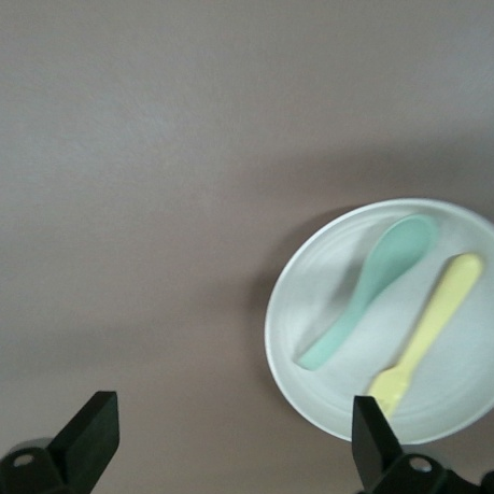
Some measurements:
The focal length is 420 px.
[request] What move in the gripper's own frame would carry the fingertips to the grey-green spoon at 410,237 (centimeters)? A rough figure will do.
[reply] right: 12 cm, then up: 7 cm, then forward: 15 cm
[request] If we only count the gripper's forward direction, how far is the plate at 475,363 from the fingertips (centimeters)? A rough figure will do.
[reply] about 17 cm
[request] Does the plate at 475,363 lie on the left-hand or right-hand side of the gripper?
[reply] right
